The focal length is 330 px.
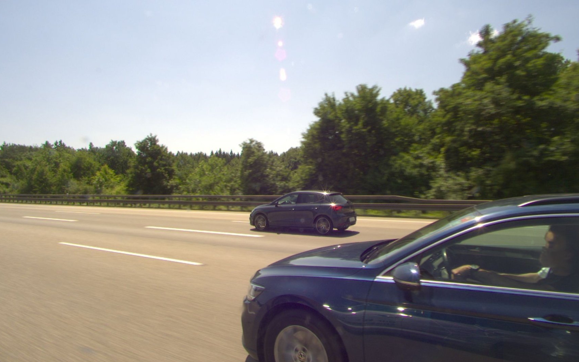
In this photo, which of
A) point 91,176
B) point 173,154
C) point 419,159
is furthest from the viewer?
point 91,176

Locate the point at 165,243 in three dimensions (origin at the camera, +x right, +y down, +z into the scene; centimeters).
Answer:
(-355, 172, 953)

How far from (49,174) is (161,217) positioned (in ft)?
148

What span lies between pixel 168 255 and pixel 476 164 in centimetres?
2201

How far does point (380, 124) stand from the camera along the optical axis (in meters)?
27.2

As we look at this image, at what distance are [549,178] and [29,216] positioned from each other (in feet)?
101

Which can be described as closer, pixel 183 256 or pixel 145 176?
pixel 183 256

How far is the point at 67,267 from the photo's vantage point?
661cm

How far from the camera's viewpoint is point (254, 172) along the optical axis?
30388mm

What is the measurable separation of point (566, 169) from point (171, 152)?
35866 mm

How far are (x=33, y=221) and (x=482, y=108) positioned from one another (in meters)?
25.5

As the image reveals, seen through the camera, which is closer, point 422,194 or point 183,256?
point 183,256

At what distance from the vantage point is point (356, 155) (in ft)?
96.3

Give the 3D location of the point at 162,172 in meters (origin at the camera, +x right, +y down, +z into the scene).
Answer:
(-13.98, -0.87, 37.01)

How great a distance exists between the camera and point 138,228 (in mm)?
13401

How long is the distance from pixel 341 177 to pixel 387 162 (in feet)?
12.9

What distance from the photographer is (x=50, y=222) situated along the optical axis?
52.8 ft

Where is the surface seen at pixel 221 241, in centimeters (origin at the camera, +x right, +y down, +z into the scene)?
(-199, 171, 978)

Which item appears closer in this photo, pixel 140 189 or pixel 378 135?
pixel 378 135

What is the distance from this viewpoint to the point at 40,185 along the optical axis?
51.6 metres

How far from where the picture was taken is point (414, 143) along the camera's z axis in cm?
2674

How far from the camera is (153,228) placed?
13259 mm

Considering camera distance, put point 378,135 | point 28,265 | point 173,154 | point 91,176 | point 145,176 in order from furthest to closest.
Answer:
1. point 91,176
2. point 173,154
3. point 145,176
4. point 378,135
5. point 28,265
